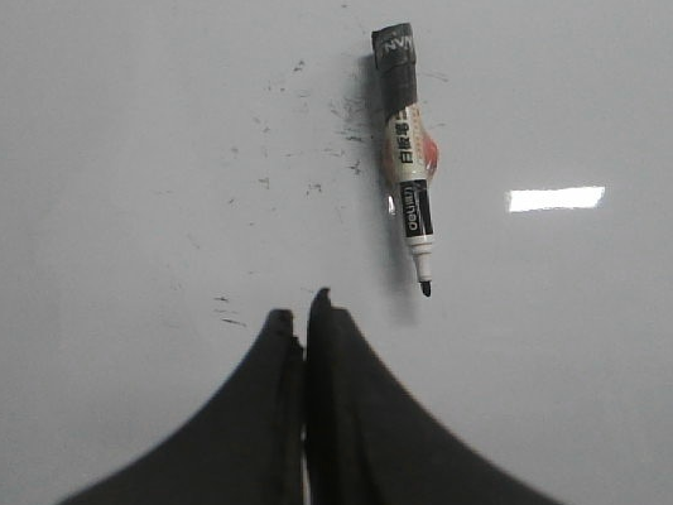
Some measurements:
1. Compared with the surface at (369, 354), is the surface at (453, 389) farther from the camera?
yes
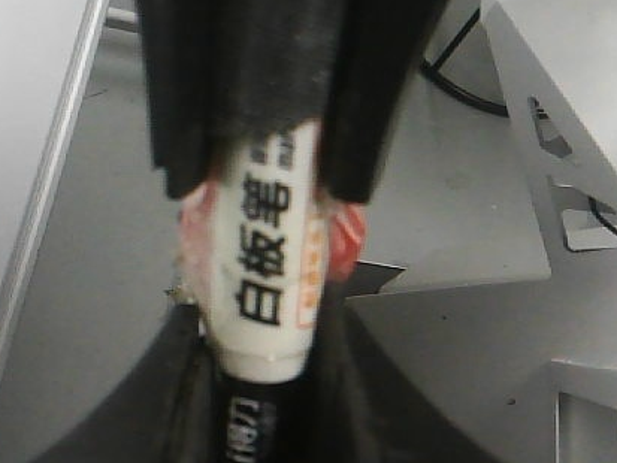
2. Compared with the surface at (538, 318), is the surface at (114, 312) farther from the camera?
yes
